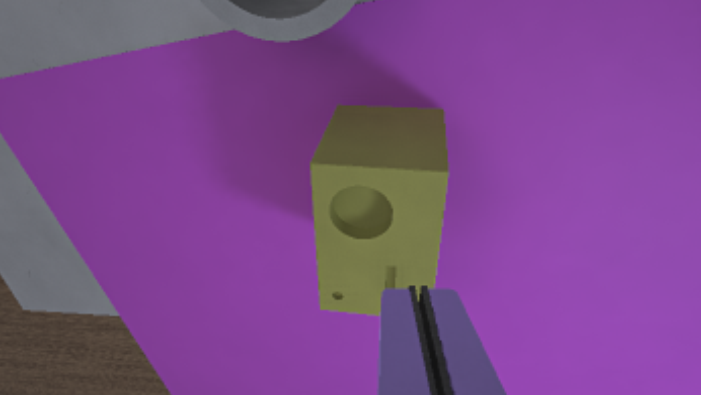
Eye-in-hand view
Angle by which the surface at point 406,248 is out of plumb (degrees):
90°
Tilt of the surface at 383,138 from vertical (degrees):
0°
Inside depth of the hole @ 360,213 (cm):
1 cm
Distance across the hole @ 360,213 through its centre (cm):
3 cm
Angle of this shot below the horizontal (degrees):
56°
